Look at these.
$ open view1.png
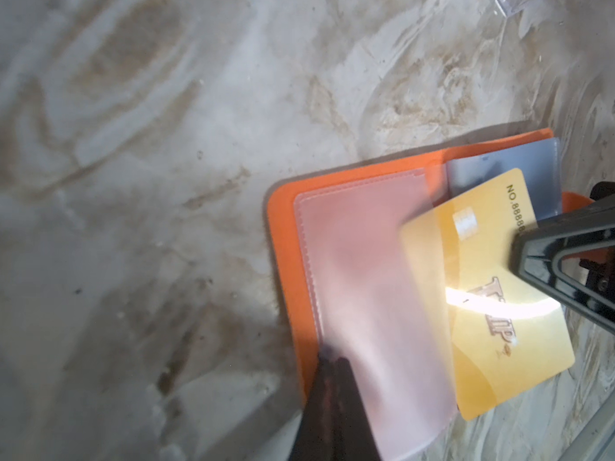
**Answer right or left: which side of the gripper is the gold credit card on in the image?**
right

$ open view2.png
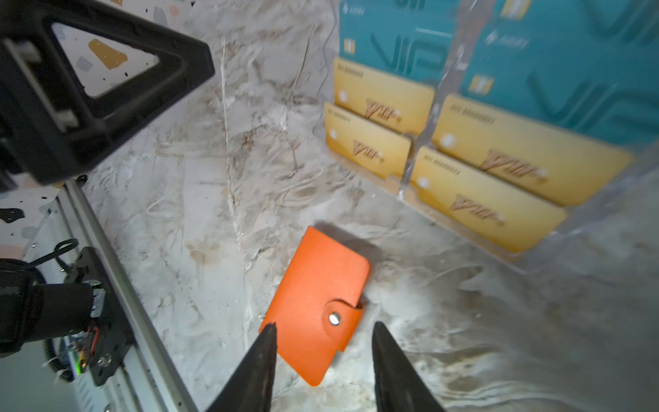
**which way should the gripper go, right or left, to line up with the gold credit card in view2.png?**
right

